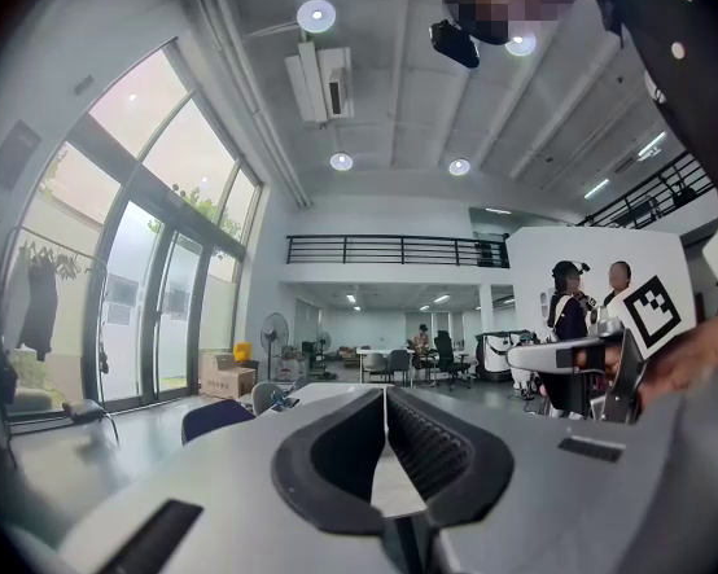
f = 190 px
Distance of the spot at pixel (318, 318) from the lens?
23.8 feet.

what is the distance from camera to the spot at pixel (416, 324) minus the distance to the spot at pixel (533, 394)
14.9 feet.

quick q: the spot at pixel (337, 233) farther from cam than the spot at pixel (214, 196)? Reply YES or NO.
YES.

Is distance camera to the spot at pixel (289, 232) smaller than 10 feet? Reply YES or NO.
NO.

